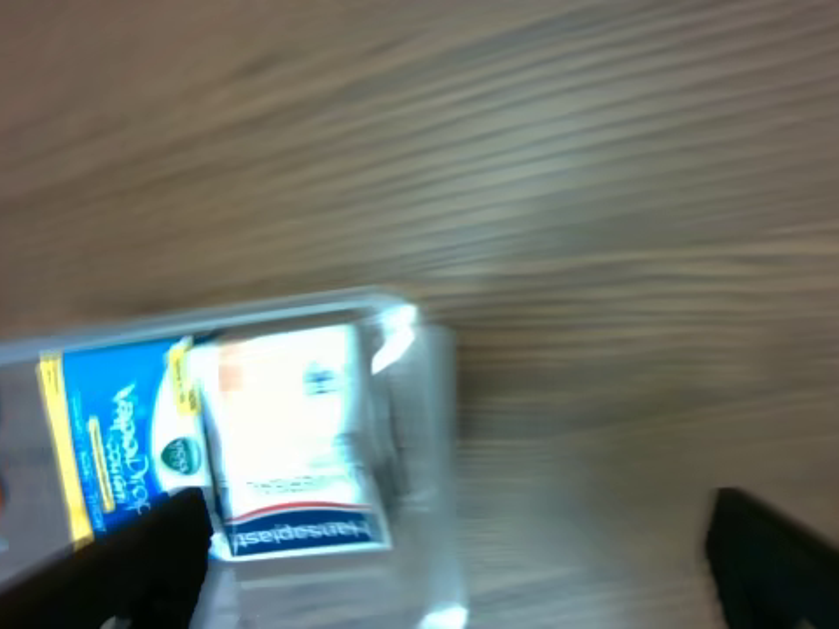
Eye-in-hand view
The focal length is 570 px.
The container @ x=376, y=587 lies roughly 250 millimeters from the fingertips.
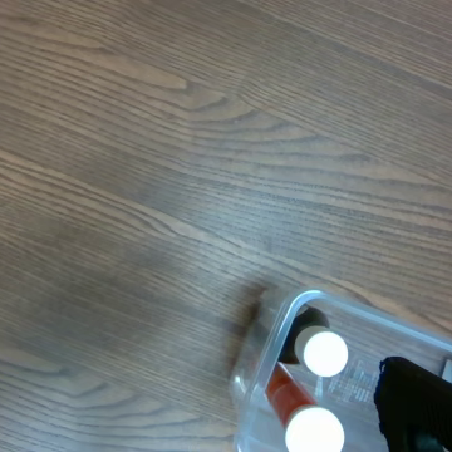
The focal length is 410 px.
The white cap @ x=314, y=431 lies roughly 184 millimeters from the fingertips.
